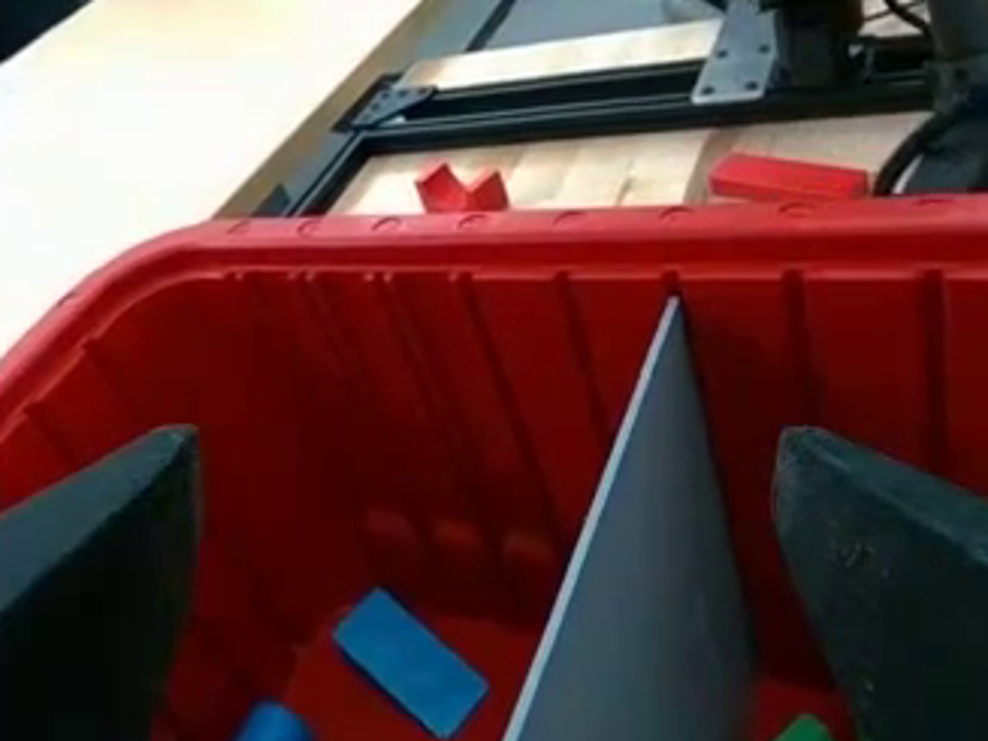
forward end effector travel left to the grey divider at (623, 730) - 0.09 meters
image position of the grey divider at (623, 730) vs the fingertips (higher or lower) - lower
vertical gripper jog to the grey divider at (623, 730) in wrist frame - down 0.12 meters
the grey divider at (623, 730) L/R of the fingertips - right
